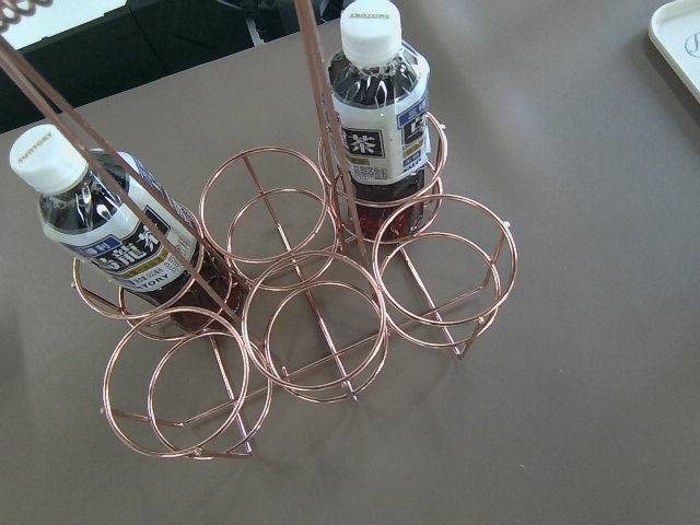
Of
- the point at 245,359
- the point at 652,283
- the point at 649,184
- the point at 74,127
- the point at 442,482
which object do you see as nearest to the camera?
the point at 245,359

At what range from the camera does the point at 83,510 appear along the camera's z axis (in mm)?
382

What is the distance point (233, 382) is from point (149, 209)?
18.0 cm

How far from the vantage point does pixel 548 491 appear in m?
0.360

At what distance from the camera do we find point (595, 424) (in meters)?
0.374

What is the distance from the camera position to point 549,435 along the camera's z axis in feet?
1.226

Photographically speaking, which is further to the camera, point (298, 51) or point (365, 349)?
point (298, 51)

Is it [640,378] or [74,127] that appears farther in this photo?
[74,127]

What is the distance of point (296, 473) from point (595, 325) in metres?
0.257

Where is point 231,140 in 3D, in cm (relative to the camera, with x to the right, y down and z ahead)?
(-11.6, -12.2, 49.7)

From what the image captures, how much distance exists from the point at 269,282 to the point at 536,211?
23.9 centimetres

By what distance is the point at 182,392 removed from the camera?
409 mm

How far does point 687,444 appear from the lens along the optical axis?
1.192ft

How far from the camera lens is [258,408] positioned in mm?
399

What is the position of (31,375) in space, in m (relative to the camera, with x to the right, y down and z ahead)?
(-0.268, 0.092, 0.425)

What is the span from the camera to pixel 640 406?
37.6 centimetres

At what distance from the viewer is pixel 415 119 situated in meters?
0.284

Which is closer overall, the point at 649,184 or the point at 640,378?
the point at 640,378

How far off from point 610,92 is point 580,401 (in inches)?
11.51

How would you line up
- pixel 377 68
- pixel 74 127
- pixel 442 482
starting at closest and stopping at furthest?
1. pixel 377 68
2. pixel 442 482
3. pixel 74 127

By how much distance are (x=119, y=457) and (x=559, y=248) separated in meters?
0.391

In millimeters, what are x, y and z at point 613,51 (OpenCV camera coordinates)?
(256, -209, 495)

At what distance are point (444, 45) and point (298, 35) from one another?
154 mm
